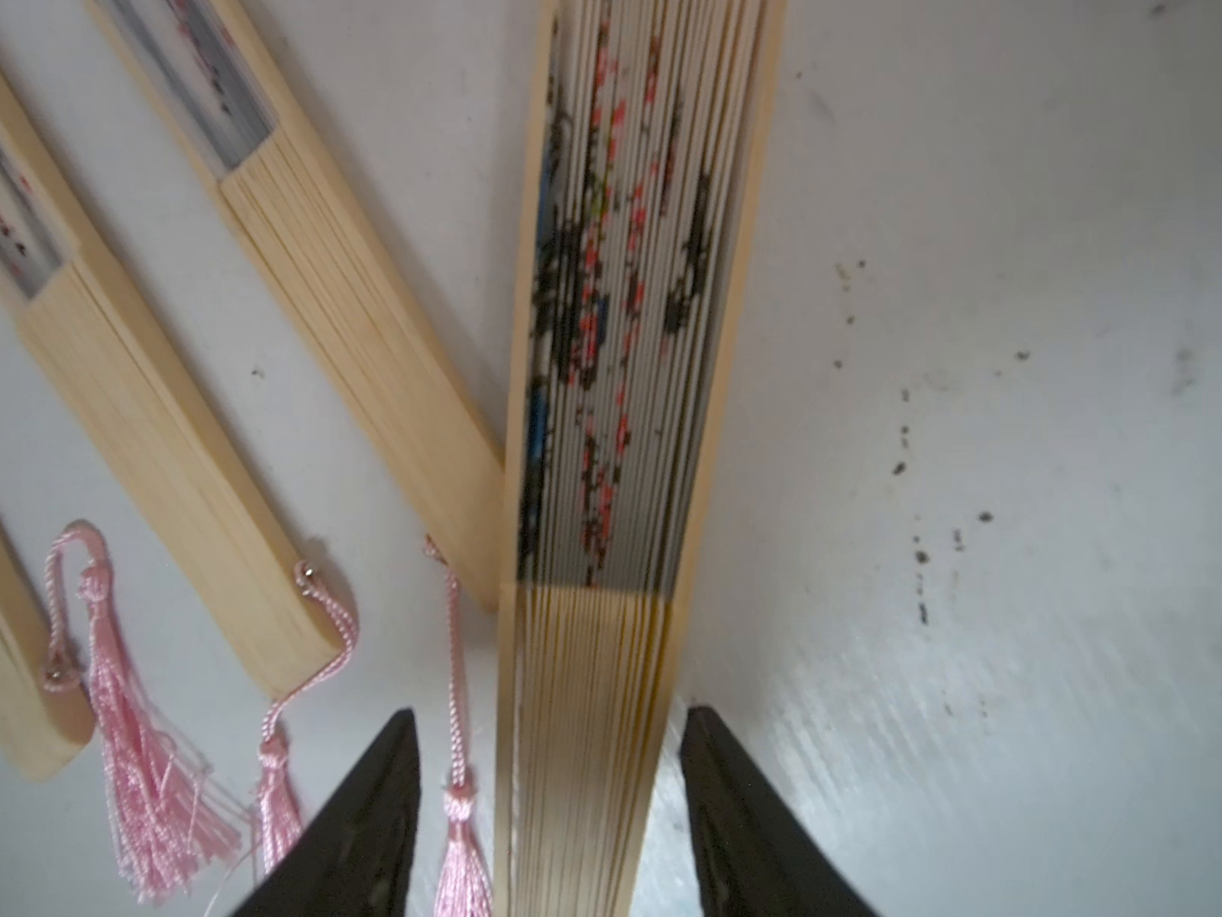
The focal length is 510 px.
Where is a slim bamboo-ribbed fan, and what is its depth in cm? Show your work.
Pixel: (654, 90)
Edge pixels: (507, 442), (712, 465)
Apparent size = √((712 - 507)² + (465 - 442)²) = 206 px
Real size ≈ 3.8 cm
Depth = focal length × real size / apparent size = 510 × 3.8 / 206 = 9.4 cm
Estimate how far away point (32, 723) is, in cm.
13.2
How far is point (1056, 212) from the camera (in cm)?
8.8
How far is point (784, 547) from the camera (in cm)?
10.1
